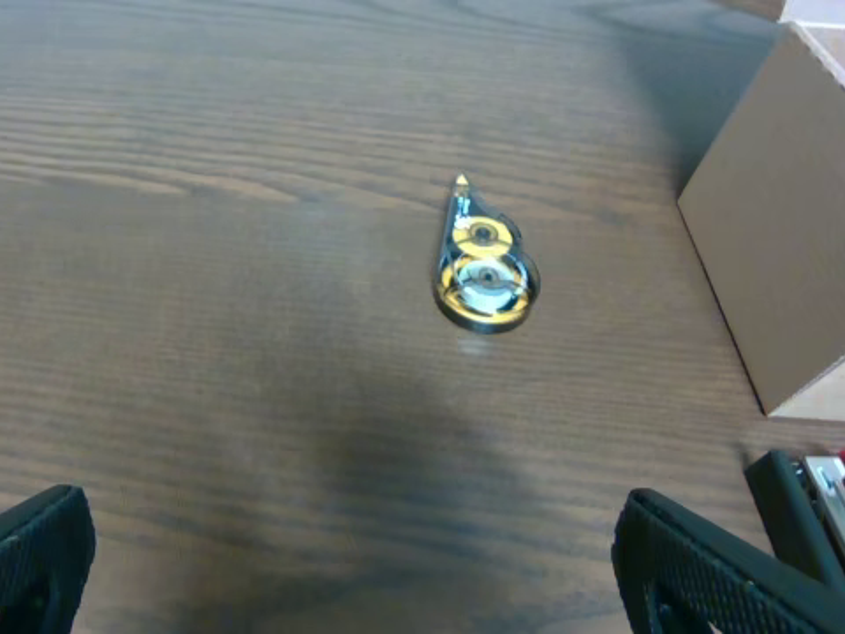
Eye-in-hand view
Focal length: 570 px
What translation of the gripper, in its own frame, lands the fingertips on the box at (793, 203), in mm?
Looks like 179 millimeters right, 14 millimeters up and 155 millimeters forward.
Determine if the end effector, advanced 120 millimeters along its pointing direction, would still be short of the tape roller.
yes
Before grasping the tape roller, does the gripper need to go left?
no
